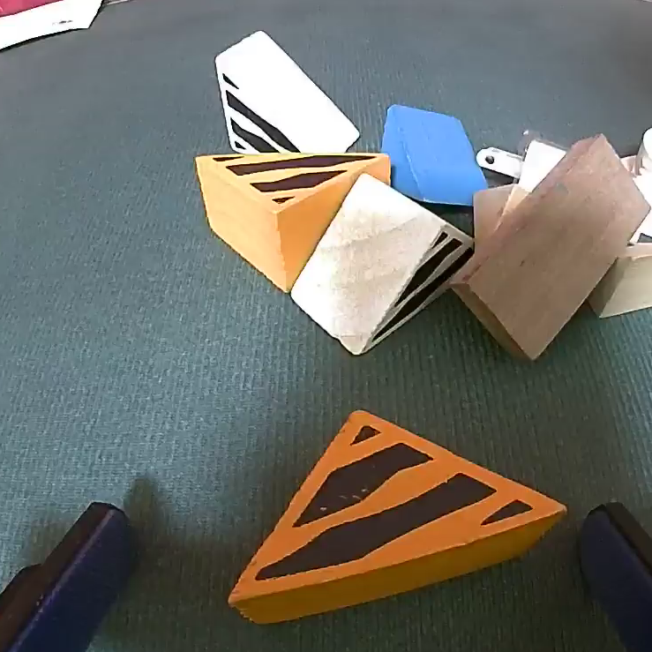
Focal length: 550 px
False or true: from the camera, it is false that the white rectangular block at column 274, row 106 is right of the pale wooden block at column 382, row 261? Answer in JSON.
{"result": "true"}
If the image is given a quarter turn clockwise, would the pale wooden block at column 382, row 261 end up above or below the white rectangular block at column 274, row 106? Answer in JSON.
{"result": "below"}
